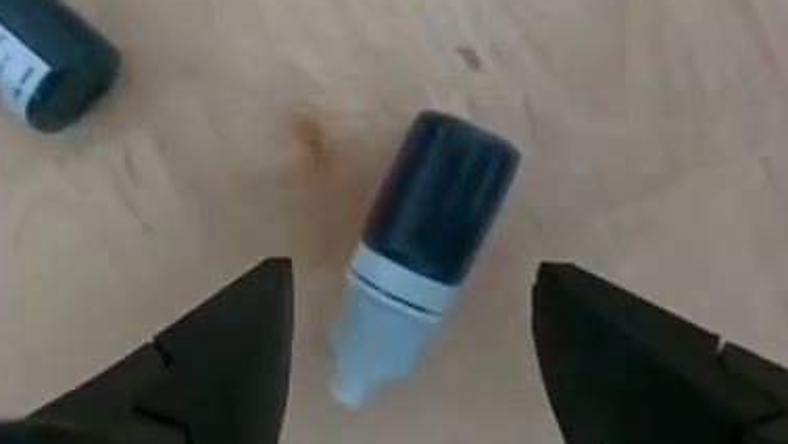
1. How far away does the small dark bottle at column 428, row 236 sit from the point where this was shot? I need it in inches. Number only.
4.3
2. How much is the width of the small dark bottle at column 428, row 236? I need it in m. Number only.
0.018
